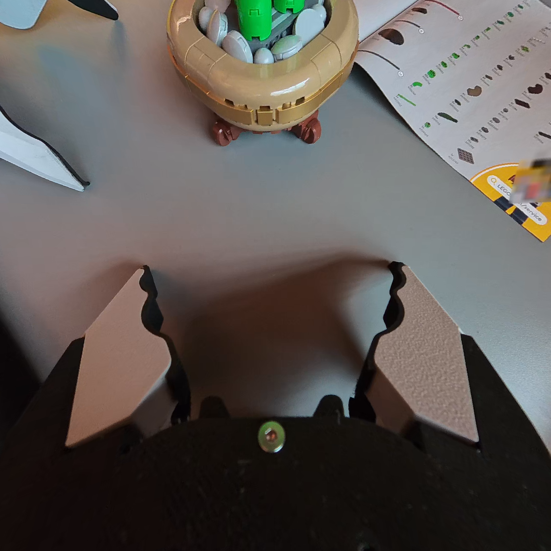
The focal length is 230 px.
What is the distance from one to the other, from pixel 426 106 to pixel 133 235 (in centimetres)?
22.3

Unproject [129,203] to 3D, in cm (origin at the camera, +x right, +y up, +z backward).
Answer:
(-9.6, 4.8, -15.3)

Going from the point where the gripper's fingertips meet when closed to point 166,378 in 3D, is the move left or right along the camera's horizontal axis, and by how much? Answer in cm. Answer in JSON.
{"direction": "left", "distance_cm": 3.0}

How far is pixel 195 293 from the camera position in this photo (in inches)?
5.50

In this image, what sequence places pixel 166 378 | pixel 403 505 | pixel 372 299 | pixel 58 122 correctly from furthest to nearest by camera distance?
1. pixel 58 122
2. pixel 372 299
3. pixel 166 378
4. pixel 403 505

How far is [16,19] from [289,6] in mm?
212

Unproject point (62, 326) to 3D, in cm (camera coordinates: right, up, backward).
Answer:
(-12.4, -3.0, -13.5)

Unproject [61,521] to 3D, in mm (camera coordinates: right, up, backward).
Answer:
(-39, -45, -42)

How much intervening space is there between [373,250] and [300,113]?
0.09 metres

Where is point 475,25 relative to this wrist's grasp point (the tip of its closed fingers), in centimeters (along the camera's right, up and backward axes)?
(16.0, 18.5, -3.0)

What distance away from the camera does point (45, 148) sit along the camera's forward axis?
133 mm

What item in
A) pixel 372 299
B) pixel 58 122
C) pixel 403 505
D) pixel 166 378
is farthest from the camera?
pixel 58 122

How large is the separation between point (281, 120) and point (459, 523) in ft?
0.51

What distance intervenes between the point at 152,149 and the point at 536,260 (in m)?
0.26

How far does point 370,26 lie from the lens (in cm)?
18.3

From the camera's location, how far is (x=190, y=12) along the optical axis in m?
0.12

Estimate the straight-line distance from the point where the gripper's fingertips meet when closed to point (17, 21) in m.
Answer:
0.26

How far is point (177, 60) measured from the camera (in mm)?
120

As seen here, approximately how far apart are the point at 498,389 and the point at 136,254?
6.88 inches

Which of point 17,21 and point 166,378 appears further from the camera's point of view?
point 17,21

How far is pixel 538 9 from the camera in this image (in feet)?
0.62

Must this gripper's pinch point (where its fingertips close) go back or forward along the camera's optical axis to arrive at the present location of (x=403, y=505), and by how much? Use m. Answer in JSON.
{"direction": "back", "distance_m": 0.112}

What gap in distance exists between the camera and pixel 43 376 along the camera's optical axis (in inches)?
5.04

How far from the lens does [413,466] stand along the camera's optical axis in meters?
0.05

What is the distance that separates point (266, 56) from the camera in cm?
11.3

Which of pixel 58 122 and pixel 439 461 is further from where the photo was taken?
pixel 58 122

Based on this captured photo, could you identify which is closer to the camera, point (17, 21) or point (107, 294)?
point (107, 294)
